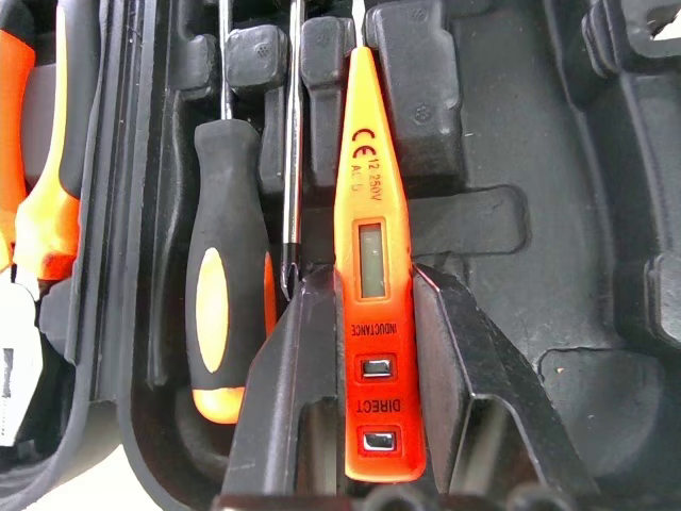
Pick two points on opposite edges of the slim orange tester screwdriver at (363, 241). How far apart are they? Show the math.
True size: about 1.7 cm
Opposite edges: (335, 243), (408, 239)
Apparent size = sqrt((408 - 335)^2 + (243 - 239)^2) = 73 px
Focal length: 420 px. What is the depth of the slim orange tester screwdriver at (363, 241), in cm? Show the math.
Depth = focal length * true size / apparent size = 420 * 1.7 / 73 = 9.8 cm
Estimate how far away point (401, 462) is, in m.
0.09
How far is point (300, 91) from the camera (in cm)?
12.0
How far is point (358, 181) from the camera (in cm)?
10.0
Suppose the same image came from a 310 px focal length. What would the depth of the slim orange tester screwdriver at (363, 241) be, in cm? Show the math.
Depth = focal length * true size / apparent size = 310 * 1.7 / 73 = 7.2 cm
